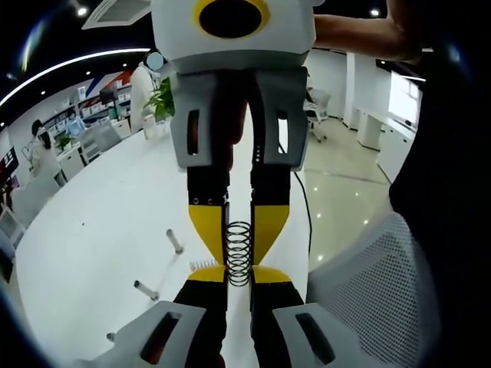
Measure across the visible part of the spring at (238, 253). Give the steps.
Physical span ≈ 1.6 cm
Edges: (226, 253), (250, 253)
Span in pixels = 250 − 226 = 24 px
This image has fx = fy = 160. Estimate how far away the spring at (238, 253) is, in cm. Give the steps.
Distance = focal length × physical span ÷ span in pixels = 160 × 1.6 ÷ 24 = 10.7 cm
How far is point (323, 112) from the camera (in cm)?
246.8
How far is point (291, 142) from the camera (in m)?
0.086
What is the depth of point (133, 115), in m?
1.142
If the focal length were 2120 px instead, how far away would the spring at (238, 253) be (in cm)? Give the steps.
Distance = focal length × physical span ÷ span in pixels = 2120 × 1.6 ÷ 24 = 141.3 cm
